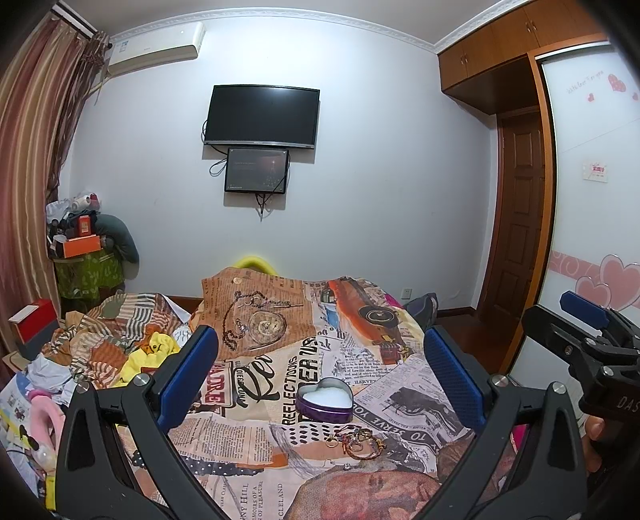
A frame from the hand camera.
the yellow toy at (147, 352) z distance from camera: 54 cm
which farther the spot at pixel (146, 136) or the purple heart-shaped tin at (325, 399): the spot at pixel (146, 136)
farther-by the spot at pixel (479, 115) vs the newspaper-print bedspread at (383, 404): 131 cm
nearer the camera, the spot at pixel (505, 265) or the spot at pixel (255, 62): the spot at pixel (255, 62)
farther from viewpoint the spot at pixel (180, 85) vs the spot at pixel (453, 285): the spot at pixel (453, 285)
